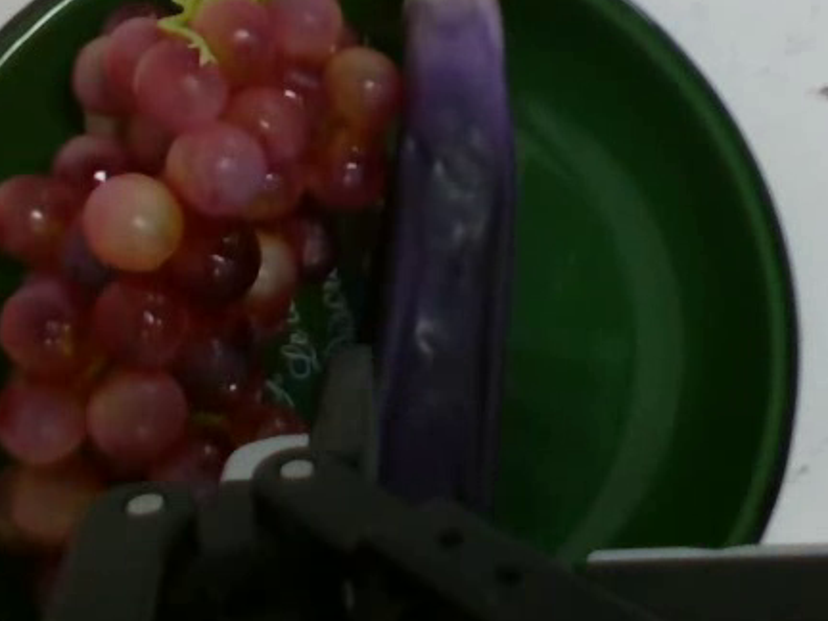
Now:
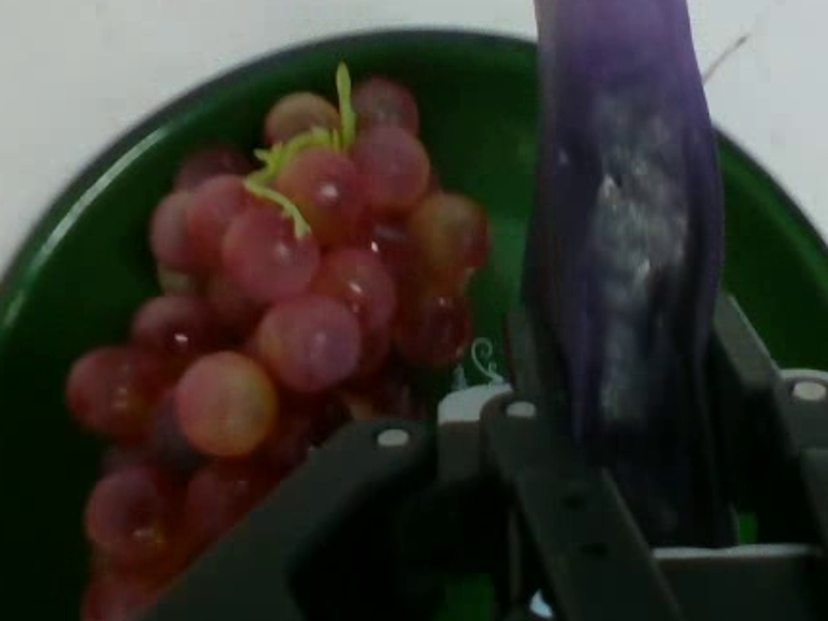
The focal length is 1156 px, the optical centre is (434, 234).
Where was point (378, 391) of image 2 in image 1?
[290, 227]
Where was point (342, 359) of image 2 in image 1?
[247, 184]
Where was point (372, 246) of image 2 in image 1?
[286, 91]
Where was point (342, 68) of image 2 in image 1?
out of view
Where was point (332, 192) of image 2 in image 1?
[245, 36]
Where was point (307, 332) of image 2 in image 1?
[213, 158]
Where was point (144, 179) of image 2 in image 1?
[70, 28]
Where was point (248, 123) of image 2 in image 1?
out of view
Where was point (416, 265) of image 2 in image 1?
[329, 113]
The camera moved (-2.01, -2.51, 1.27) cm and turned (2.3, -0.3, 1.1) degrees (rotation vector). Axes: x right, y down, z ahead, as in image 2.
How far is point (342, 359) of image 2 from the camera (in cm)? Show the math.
In image 1: (247, 184)
Lens distortion: small
Corrected for the turn = (247, 184) rotated by (-2.3, 0.3, -1.1) degrees = (253, 234)
Shift in y = 234 − 359 = -125 px
Pixels from centre = 234 − 234 = 0 px
Depth = (focal length × move down − pixels from centre × move ahead) ÷ shift = (1156 × (-2.51) − 0 × 1.27) ÷ (-125) = (-2901.56 − 0) ÷ (-125) = -2901.56 ÷ (-125) = 23.2 cm
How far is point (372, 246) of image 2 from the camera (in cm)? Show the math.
In image 1: (286, 91)
Lens distortion: small
Corrected for the turn = (286, 91) rotated by (-2.3, 0.3, -1.1) degrees = (290, 141)
Shift in y = 141 − 246 = -105 px
Pixels from centre = 141 − 234 = -93 px
Depth = (focal length × move down − pixels from centre × move ahead) ÷ shift = (1156 × (-2.51) − (-93) × 1.27) ÷ (-105) = (-2901.56 − (-118.11)) ÷ (-105) = -2783.45 ÷ (-105) = 26.5 cm
